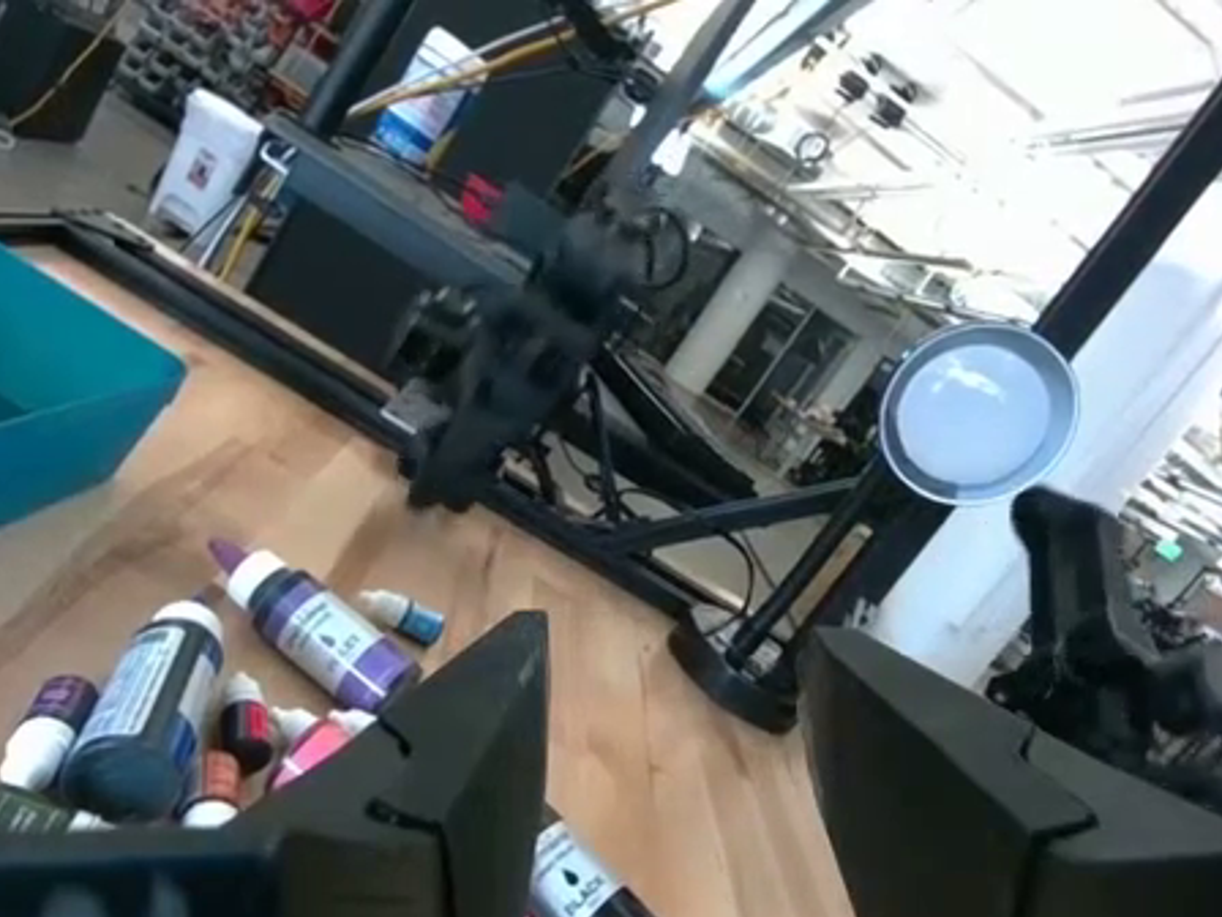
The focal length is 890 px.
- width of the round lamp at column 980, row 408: 5.0 inches
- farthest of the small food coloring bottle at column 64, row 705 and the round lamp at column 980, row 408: the round lamp
